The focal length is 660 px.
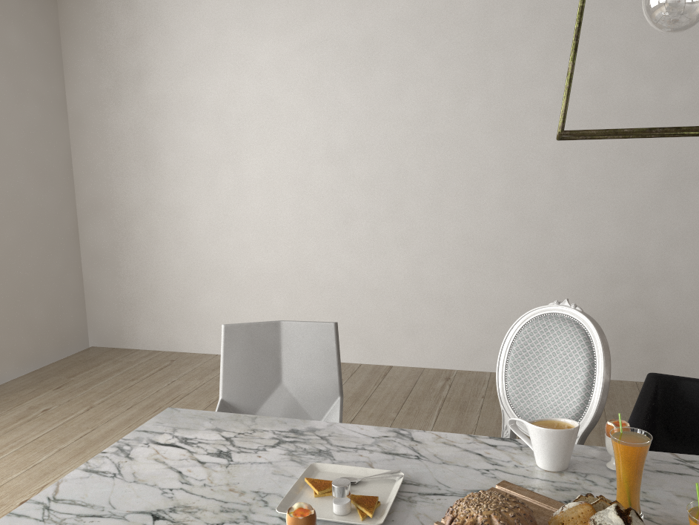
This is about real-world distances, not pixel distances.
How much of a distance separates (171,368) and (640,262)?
9.11 ft

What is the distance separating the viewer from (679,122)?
332cm

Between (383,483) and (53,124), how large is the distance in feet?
12.3

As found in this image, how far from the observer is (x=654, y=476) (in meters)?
1.34

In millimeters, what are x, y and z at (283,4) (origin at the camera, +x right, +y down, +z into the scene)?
(-381, -1491, 3819)

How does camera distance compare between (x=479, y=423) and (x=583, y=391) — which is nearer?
(x=583, y=391)

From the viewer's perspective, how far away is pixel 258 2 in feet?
12.7

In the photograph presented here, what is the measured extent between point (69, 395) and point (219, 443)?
2.41 m

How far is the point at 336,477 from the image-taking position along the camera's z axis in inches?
54.1

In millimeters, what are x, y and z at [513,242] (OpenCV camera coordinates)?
(914, -114, 3652)

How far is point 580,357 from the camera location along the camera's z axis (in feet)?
5.81

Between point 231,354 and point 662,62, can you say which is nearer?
point 231,354

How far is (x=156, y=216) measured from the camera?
14.1ft

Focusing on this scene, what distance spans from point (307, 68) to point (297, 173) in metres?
0.61

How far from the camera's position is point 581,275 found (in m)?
3.57

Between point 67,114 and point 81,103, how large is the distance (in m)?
0.13

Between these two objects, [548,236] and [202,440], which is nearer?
[202,440]

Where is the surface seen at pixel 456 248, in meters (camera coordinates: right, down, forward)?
(0.61, -0.08, 3.75)

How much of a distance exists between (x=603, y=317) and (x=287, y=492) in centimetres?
271

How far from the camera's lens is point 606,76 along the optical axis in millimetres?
3382

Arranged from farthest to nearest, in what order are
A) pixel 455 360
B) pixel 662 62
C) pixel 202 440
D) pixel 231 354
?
pixel 455 360
pixel 662 62
pixel 231 354
pixel 202 440

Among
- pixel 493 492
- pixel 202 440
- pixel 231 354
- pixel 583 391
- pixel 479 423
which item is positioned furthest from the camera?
pixel 479 423

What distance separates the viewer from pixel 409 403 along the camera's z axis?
3363 millimetres
